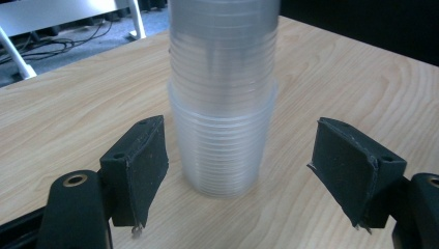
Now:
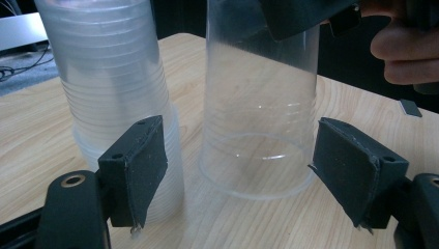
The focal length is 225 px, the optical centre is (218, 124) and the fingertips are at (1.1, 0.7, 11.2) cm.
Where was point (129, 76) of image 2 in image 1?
[240, 40]
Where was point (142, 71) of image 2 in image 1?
[255, 37]
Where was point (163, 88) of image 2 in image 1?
[269, 57]
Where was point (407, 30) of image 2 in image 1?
out of view
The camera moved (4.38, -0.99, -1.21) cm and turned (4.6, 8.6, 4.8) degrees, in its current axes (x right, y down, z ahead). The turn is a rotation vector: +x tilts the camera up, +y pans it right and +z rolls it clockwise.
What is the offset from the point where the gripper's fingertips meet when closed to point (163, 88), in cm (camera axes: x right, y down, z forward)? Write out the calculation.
In image 1: (269, 57)
Lens distortion: small
With the camera's turn undone = (269, 57) rotated by (-4.6, -8.6, -4.8) degrees = (229, 75)
Parallax in x = 229 - 163 = 66 px
Pixels from centre = 229 - 218 = 11 px
Depth = (focal length * move right - pixels from centre * move ahead) / parallax = (225 * 4.38 - 11 * (-1.21)) / 66 = (985.5 - (-13.31)) / 66 = 998.81 / 66 = 15.1 cm
Right of the camera = (x - centre x) * depth / focal length = (163 - 218) * 15.1 / 225 = -3.7 cm
Down from the camera = (y - centre y) * depth / focal length = (88 - 124) * 15.1 / 225 = -2.4 cm
From the fingertips = (right, down, depth) - fingertips = (-3.7, -2.4, 15.1) - (1.1, 0.7, 11.2) = (-4.8, -3.1, 3.9) cm
Would closing now pinch that exact spot? no
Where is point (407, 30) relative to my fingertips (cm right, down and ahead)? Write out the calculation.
In image 1: out of view, so can't triangulate
Depth by eye: about 13.7 cm
Right of the camera = (x - centre x) * depth / focal length = (407 - 218) * 13.7 / 225 = 11.5 cm
Down from the camera = (y - centre y) * depth / focal length = (30 - 124) * 13.7 / 225 = -5.7 cm
From the fingertips = (right, down, depth) - fingertips = (11.5, -5.7, 13.7) - (1.1, 0.7, 11.2) = (10.4, -6.4, 2.5) cm
Would closing now pinch that exact spot? no
